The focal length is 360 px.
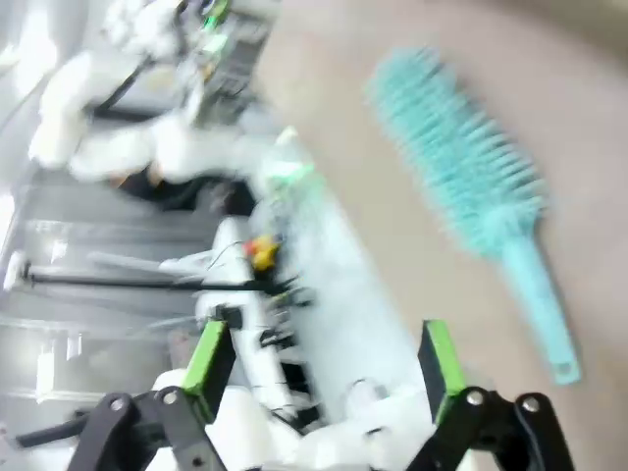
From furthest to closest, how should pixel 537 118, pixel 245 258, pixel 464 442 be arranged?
1. pixel 245 258
2. pixel 537 118
3. pixel 464 442

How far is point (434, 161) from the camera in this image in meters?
0.39

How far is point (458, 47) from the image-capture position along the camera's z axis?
1.234 feet

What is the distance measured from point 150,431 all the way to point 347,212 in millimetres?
510

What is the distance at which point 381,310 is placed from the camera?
27.54 inches

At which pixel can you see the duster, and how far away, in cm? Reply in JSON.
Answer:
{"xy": [461, 186], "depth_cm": 36.2}

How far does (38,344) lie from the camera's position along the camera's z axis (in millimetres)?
2354

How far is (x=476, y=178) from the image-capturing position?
0.35 metres

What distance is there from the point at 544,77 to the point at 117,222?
13.676ft

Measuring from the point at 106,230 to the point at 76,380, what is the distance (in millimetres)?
1736

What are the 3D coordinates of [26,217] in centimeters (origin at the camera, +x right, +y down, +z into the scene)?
(-316.7, -26.4, 298.0)

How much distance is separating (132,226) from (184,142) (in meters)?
3.35

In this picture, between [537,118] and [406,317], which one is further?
[406,317]

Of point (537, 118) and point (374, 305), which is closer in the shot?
point (537, 118)

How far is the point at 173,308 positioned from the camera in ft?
10.89

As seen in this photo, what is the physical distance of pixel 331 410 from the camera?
81.9cm

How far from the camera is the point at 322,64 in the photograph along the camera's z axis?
0.66 metres

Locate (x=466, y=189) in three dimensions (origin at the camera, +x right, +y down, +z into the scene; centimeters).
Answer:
(16.4, -5.5, 35.6)
